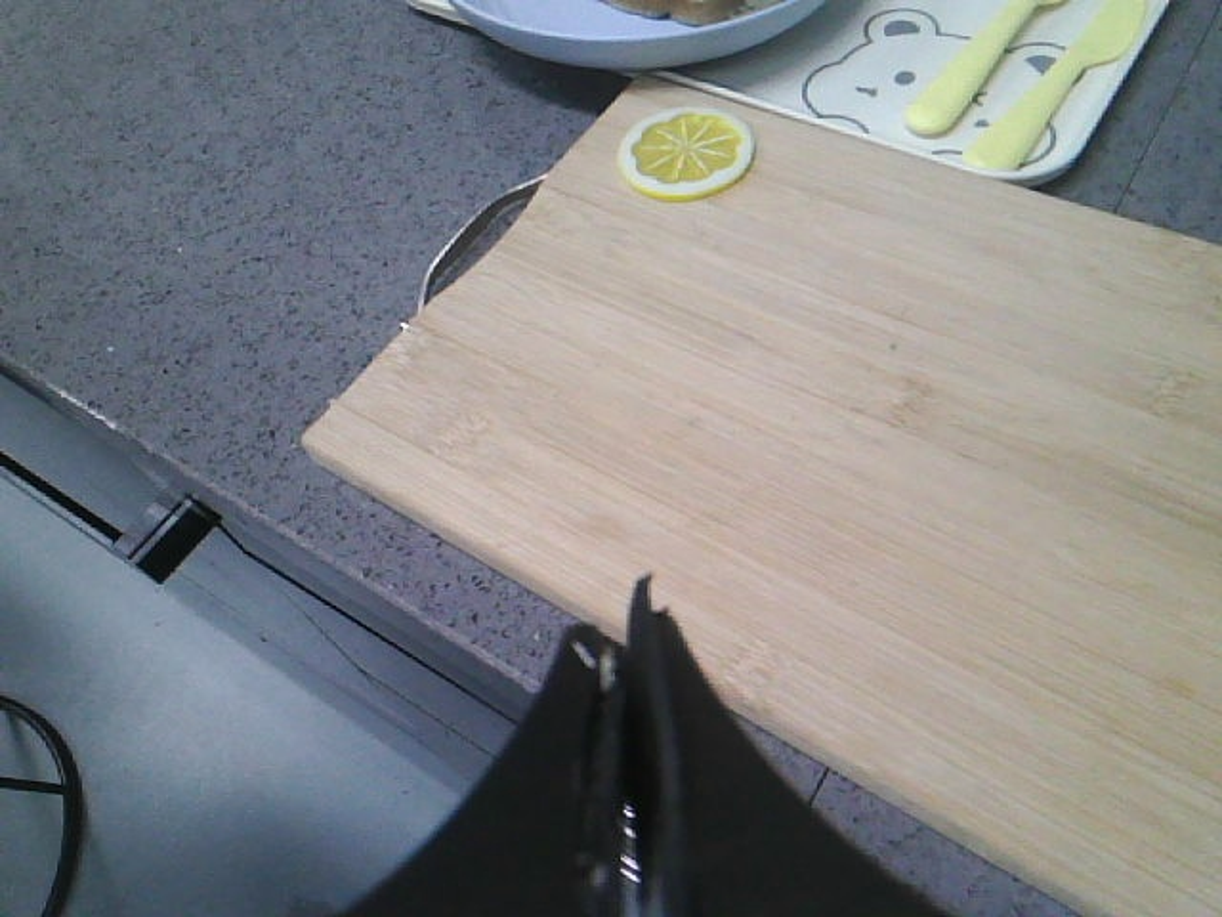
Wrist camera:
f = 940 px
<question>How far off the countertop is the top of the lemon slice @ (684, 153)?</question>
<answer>21mm</answer>
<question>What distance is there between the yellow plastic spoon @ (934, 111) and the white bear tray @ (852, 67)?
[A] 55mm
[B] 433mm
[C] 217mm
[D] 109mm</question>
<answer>[A] 55mm</answer>
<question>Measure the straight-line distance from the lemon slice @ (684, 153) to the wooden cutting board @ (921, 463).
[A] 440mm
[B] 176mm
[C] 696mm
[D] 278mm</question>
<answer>[B] 176mm</answer>
